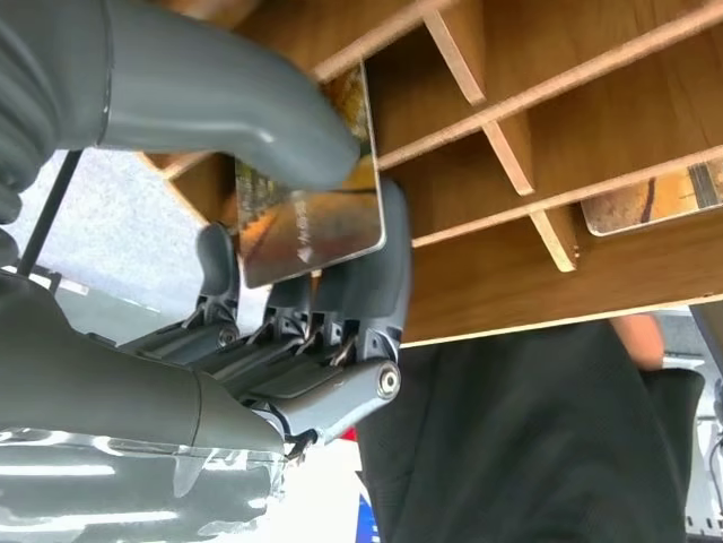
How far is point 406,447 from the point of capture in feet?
2.149

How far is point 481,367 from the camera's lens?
0.640 metres

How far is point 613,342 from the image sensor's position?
652 mm

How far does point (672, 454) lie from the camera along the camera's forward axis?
2.032 ft

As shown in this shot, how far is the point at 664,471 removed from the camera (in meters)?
0.598

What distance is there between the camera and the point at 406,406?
2.199ft

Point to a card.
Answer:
(311,221)

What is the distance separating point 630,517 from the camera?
566 millimetres
